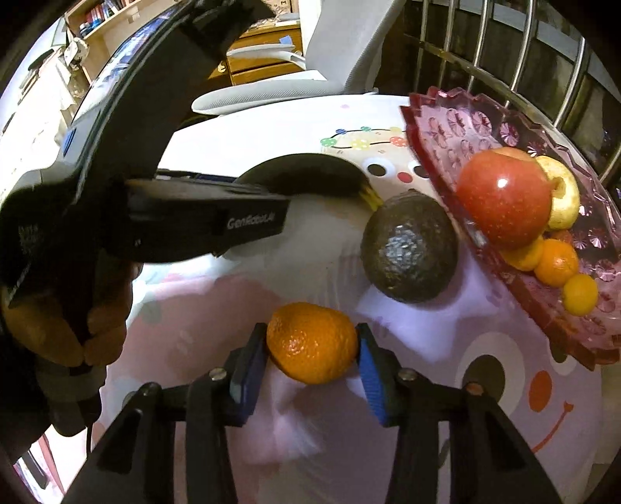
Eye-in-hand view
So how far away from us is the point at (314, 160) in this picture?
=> Maybe 16.9cm.
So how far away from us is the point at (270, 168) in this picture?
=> Maybe 16.7cm.
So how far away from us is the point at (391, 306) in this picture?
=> Maybe 14.2cm.
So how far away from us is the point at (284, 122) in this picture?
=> Maybe 24.6cm.
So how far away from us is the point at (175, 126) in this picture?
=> Maybe 5.4cm.
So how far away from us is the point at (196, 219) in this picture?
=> Maybe 6.2cm.
